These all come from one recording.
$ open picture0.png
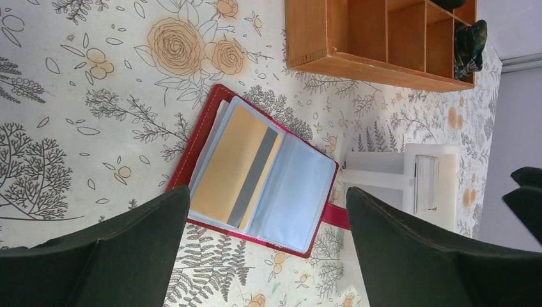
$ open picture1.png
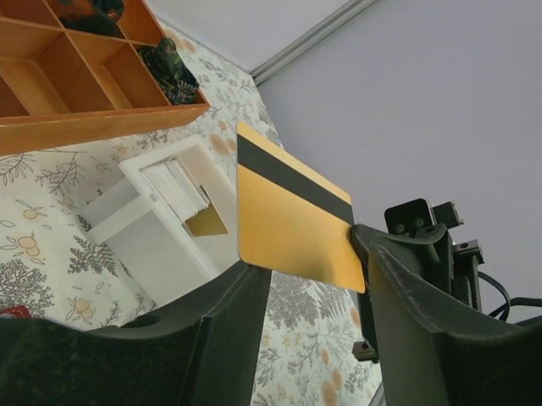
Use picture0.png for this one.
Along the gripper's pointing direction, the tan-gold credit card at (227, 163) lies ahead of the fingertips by 4.8 cm.
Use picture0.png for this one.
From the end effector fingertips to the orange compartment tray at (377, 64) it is 18.1 cm.
